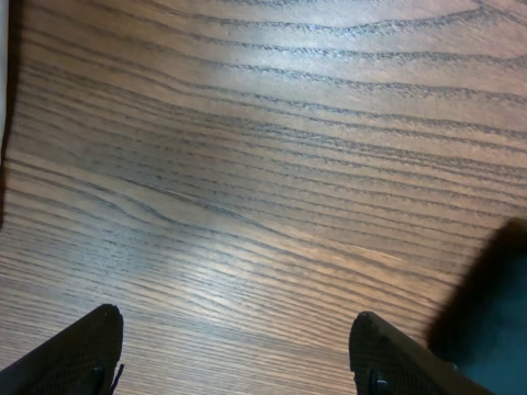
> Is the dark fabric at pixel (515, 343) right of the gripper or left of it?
Right
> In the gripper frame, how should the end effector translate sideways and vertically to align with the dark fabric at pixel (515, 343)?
Right: 16 cm, down: 9 cm
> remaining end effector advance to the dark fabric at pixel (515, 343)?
Roughly 7 cm
